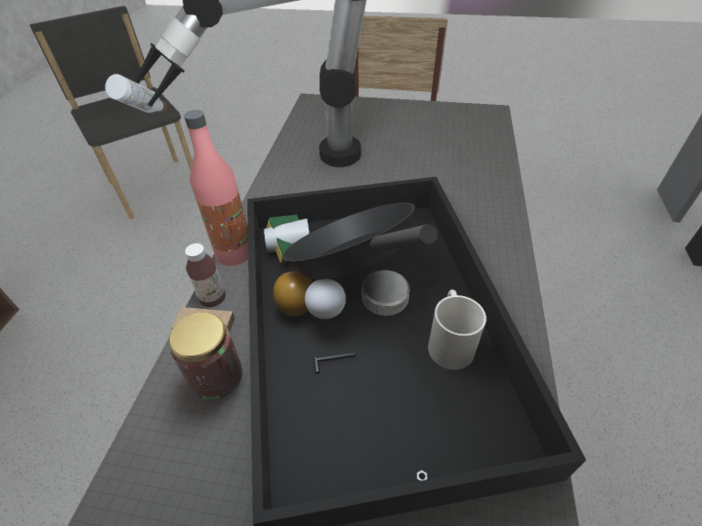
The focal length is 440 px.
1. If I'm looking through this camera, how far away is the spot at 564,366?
168 cm.
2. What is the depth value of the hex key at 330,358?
71 cm.
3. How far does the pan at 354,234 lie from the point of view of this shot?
86 cm.
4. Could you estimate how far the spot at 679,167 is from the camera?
223 cm.
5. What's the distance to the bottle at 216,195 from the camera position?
75 cm.
